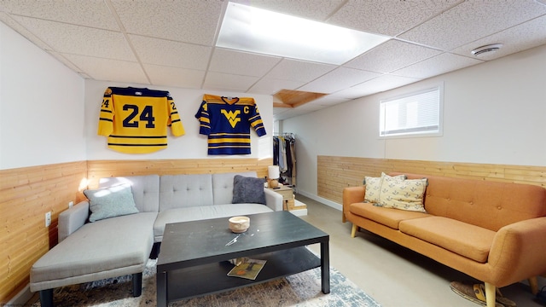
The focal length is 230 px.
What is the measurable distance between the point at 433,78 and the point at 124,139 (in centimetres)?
414

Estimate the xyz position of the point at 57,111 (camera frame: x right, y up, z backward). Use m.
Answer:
(-2.20, 0.43, -2.31)

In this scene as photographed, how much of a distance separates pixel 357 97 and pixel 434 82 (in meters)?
1.28

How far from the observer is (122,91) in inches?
119

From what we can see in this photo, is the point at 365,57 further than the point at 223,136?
No

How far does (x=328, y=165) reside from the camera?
4.81 m

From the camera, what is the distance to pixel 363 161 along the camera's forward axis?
394 cm

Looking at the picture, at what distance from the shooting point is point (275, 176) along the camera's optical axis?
3.69 metres

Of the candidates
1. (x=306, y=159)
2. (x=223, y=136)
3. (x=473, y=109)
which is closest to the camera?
(x=473, y=109)

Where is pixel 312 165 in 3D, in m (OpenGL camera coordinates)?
(0.96, -0.28, -5.46)

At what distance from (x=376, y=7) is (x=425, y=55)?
3.58 feet

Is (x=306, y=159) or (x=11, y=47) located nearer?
(x=11, y=47)

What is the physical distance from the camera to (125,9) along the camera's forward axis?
4.81 ft

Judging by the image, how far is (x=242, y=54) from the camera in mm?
2156

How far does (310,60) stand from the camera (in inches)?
92.0

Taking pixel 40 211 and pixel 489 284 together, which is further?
pixel 40 211

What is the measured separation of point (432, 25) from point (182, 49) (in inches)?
80.8

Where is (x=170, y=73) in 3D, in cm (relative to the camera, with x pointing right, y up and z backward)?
(-123, 96, -271)

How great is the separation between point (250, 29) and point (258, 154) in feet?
7.31

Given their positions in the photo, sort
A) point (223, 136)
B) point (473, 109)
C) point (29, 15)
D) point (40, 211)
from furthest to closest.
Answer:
point (223, 136)
point (473, 109)
point (40, 211)
point (29, 15)

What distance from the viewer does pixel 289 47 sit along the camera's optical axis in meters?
2.11

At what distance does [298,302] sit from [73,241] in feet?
6.06

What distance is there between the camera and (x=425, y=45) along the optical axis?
6.59 ft
